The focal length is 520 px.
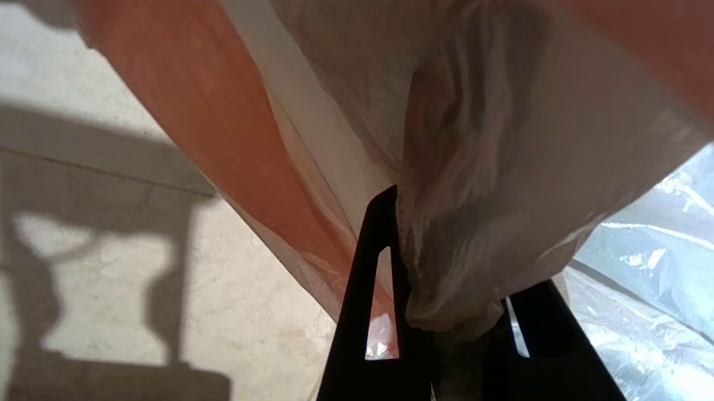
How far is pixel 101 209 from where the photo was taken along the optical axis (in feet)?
1.235

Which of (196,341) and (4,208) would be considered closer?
(4,208)

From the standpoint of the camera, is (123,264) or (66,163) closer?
(66,163)

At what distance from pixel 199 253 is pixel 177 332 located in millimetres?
87

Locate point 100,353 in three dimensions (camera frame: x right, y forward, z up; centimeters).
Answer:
(-21.7, 44.6, -13.1)

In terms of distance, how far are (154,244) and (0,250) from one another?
0.333 feet

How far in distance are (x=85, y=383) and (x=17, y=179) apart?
0.203 metres

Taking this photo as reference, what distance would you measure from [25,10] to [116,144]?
0.292 feet

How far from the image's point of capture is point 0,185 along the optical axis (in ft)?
1.166

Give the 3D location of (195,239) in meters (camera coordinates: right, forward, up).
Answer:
(-0.123, 0.403, -0.030)

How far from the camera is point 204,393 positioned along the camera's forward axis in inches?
19.42

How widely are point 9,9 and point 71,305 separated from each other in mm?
221

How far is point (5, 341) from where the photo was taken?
42.1cm

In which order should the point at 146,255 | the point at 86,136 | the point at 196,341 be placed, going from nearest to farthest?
1. the point at 86,136
2. the point at 146,255
3. the point at 196,341

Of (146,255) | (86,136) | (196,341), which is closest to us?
(86,136)

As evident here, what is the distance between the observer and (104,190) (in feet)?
1.213

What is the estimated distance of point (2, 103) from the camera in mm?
330

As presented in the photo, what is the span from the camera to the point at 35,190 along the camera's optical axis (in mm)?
361

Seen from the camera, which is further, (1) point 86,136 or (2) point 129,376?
(2) point 129,376

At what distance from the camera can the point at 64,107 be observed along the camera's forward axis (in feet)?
1.105

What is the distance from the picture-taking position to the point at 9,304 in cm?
40.4

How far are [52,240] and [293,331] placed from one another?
0.673 feet

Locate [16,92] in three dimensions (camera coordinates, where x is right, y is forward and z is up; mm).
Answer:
(-205, 328, 65)
